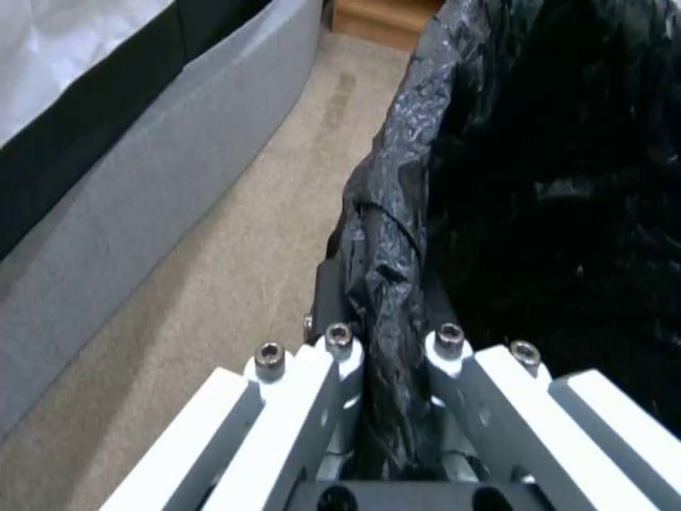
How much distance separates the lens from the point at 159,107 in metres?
0.458

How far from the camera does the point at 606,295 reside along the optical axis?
0.205m

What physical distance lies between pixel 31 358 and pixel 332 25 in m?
1.023

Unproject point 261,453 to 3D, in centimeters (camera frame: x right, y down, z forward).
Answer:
(-1.5, 2.8, 6.4)

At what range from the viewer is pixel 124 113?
40.0 cm

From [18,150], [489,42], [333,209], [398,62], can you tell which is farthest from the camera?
[398,62]

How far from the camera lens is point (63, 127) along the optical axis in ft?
1.051

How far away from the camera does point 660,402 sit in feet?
0.654

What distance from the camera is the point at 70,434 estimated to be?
0.410 metres

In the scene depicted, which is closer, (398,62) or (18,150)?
(18,150)

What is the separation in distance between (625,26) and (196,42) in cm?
51.2

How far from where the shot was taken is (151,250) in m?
0.515

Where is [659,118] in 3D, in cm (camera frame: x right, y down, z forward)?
(15.2, -4.9, 16.7)

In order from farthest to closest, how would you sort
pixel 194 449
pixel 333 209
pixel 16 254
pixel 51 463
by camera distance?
pixel 333 209 > pixel 51 463 > pixel 16 254 > pixel 194 449

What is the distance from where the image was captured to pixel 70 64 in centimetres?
27.8

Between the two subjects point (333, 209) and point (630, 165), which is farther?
point (333, 209)

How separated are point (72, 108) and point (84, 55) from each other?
2.23 inches

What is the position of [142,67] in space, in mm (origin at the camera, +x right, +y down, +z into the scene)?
(-236, -167, 408)

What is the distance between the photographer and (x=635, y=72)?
0.163m

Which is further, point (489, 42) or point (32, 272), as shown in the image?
point (32, 272)

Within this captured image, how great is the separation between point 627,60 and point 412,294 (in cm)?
15.1

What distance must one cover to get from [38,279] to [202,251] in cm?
23.2

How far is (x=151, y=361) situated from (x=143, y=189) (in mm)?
176
